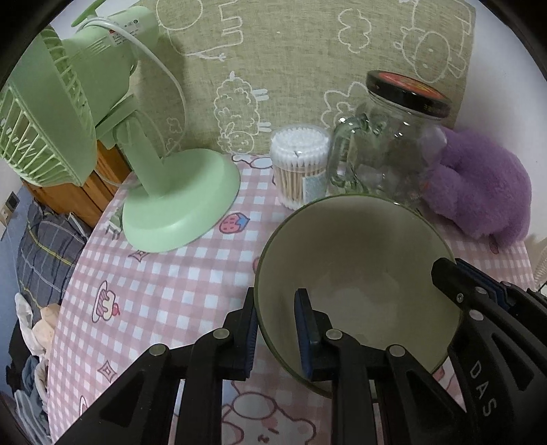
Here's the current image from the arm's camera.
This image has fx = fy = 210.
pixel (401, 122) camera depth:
4.4 inches
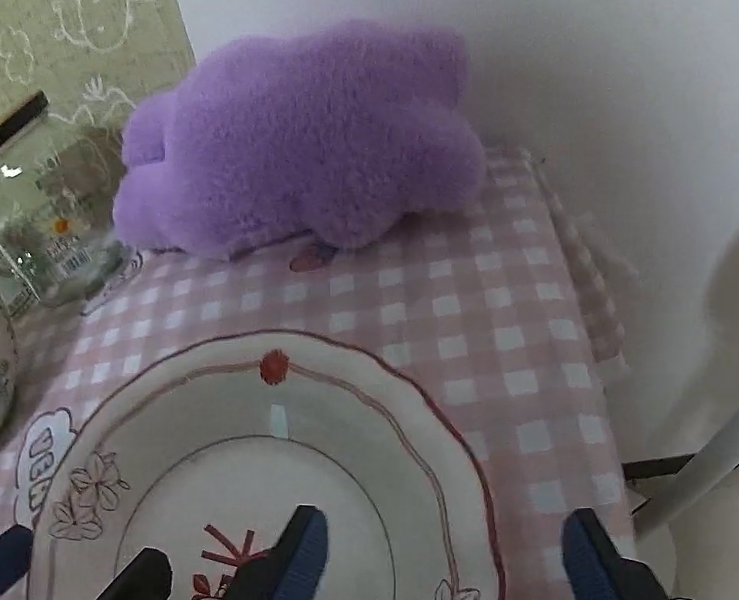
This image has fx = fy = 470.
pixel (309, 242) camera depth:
10.4 inches
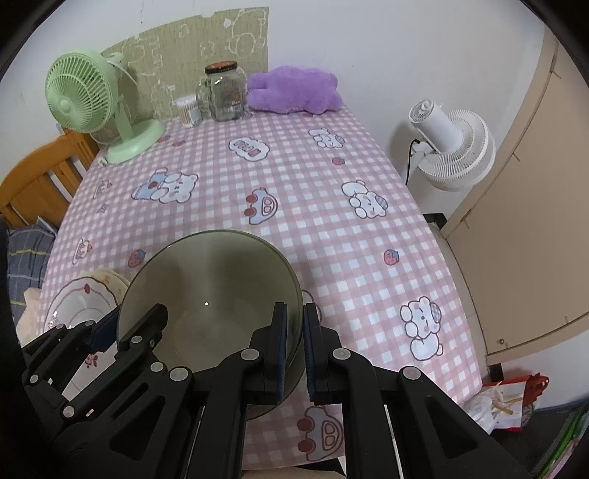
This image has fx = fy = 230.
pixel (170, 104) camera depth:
17.5 inches
